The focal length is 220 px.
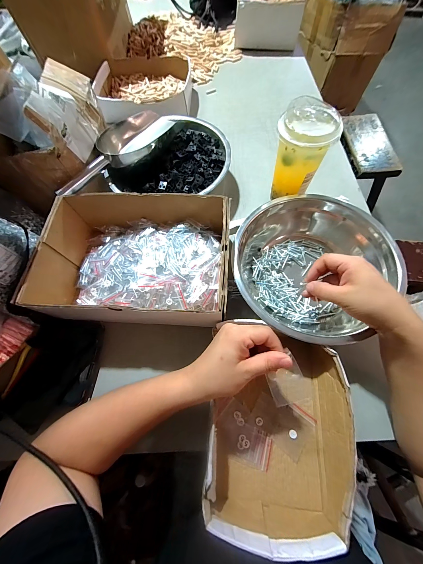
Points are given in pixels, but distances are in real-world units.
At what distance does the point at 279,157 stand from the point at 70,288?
43.2 cm

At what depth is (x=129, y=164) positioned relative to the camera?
15.96 inches

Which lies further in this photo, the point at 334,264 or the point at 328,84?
the point at 328,84

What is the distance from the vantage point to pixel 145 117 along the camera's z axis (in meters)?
0.449

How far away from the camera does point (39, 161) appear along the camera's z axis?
1.137ft

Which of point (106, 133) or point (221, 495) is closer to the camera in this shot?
point (221, 495)

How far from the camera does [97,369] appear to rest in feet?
1.154

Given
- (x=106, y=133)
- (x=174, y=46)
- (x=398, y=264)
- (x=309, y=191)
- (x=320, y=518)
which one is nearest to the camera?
(x=320, y=518)

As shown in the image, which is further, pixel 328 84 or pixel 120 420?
pixel 328 84

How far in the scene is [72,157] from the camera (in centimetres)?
37.4

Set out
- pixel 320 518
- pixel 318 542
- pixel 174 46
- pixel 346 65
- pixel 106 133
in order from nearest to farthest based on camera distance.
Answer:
pixel 318 542, pixel 320 518, pixel 106 133, pixel 174 46, pixel 346 65

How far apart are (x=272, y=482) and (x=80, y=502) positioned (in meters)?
0.226

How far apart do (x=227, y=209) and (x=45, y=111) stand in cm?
29.2

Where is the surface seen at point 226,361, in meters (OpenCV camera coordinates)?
(0.017, 0.087, 0.239)

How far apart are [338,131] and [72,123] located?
16.43 inches

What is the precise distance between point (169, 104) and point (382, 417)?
2.444ft

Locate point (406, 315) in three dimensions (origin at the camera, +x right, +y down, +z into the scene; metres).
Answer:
(0.214, 0.037, 0.241)

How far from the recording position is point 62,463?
237 millimetres

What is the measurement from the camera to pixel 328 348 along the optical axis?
29.4 centimetres

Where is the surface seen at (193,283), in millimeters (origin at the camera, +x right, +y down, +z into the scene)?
(-27, 2, 329)

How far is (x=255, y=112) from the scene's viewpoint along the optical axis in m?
0.586

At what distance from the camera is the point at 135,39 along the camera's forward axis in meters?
0.655

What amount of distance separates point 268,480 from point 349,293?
0.266 metres
